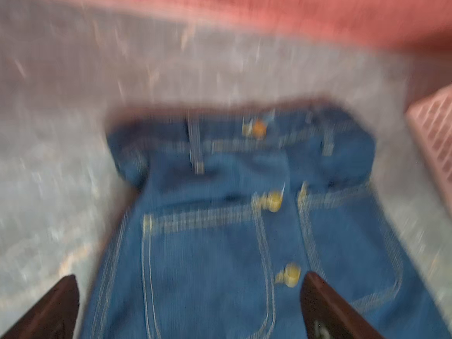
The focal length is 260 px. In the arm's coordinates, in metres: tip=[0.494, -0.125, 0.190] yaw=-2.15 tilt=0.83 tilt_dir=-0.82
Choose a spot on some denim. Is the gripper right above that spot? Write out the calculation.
Denim: pixel (193, 306)
Spot straight below the gripper: (143, 257)
Offset right in the picture ≈ 0.050 m
Offset up in the picture ≈ -0.042 m
Picture right, in the arm's axes = (cos(yaw), sin(yaw)) = (cos(-2.15), sin(-2.15)) = (-0.547, -0.837)
Picture up, in the arm's axes = (-sin(yaw), cos(yaw)) = (0.837, -0.547)
Move = offset right × picture right + offset up × picture up = 0.050 × (-0.547, -0.837) + (-0.042) × (0.837, -0.547) = (-0.063, -0.019) m
Target = tip + move = (0.494, -0.125) + (-0.063, -0.019) = (0.431, -0.144) m
Distance to move = √((-0.063)² + (-0.019)²) = 0.066 m
Lined up (within 0.02 m)? 0.066 ≥ 0.02, so no
